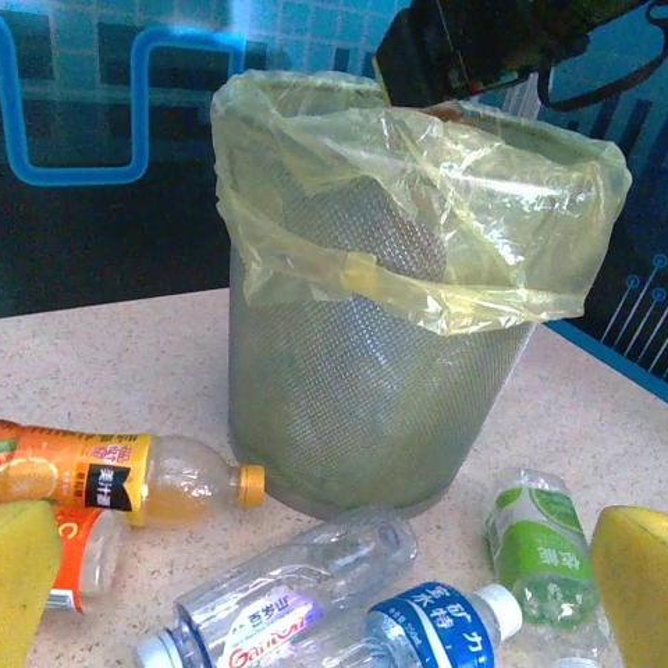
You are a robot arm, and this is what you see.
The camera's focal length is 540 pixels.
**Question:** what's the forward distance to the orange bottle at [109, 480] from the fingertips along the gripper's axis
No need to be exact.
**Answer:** Roughly 20 cm

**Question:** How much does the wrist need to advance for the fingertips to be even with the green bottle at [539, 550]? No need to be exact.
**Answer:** Roughly 19 cm

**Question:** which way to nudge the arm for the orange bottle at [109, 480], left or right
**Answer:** Left

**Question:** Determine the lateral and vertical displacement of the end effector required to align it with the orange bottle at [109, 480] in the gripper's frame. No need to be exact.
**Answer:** Left: 14 cm, down: 17 cm

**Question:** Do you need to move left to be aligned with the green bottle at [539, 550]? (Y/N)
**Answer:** N

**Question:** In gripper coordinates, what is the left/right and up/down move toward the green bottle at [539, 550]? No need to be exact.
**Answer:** Right: 14 cm, down: 21 cm

